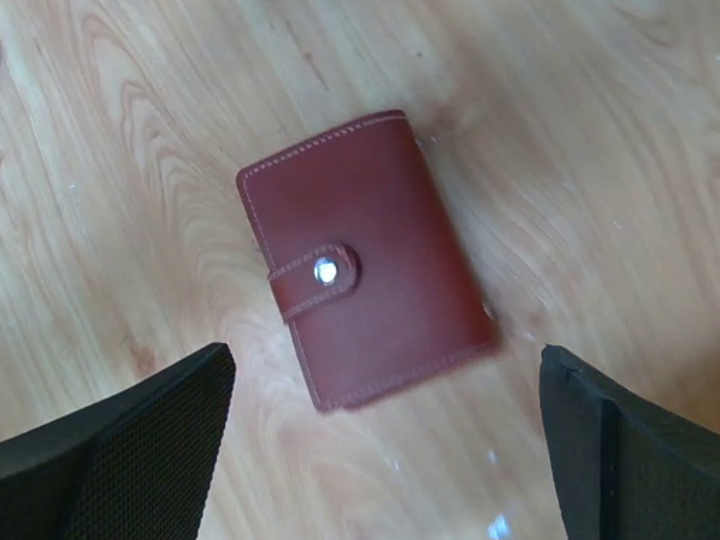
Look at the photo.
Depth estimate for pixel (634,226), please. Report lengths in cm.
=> Approx. 23.3 centimetres
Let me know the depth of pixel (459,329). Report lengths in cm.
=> Approx. 22.5 centimetres
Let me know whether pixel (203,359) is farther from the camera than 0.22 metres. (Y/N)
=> N
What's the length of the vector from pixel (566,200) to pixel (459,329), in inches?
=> Approx. 2.8 inches
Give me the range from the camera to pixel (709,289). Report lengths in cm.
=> Approx. 22.4 centimetres
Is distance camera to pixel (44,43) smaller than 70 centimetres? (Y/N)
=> Y
